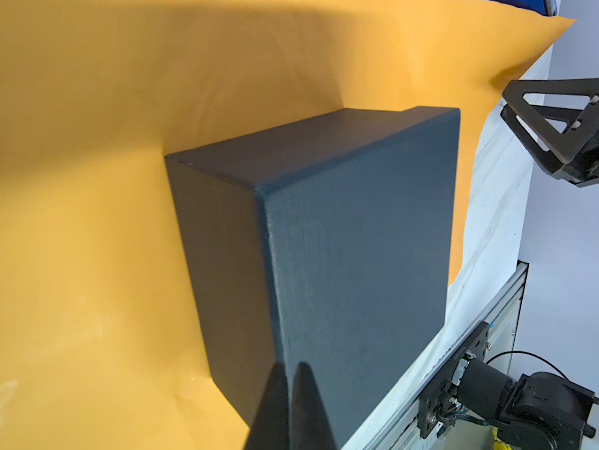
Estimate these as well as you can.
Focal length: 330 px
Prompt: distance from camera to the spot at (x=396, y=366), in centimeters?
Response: Around 18.3 cm.

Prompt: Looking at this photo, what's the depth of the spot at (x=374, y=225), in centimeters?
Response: Around 14.1 cm.

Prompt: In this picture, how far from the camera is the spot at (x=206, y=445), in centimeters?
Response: Around 21.4 cm.

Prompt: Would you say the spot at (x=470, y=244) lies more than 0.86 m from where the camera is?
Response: No.

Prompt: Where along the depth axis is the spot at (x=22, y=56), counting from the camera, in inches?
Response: Around 4.3 in.

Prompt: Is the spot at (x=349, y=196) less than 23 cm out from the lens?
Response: Yes.

